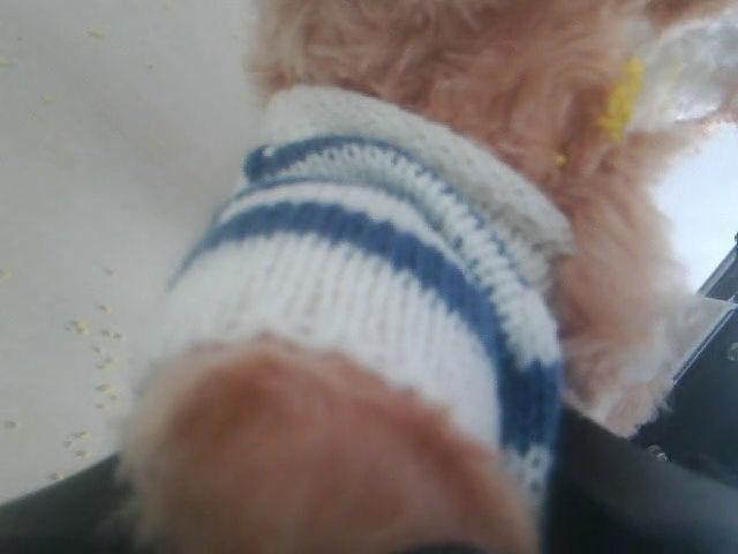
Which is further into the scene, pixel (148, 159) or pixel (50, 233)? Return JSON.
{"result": "pixel (148, 159)"}
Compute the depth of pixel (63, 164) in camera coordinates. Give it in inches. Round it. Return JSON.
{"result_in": 7}
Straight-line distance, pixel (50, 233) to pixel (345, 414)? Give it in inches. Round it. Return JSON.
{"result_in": 5}
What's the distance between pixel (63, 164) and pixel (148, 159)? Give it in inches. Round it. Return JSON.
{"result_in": 1}
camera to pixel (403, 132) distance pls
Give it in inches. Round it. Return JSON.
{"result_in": 4}
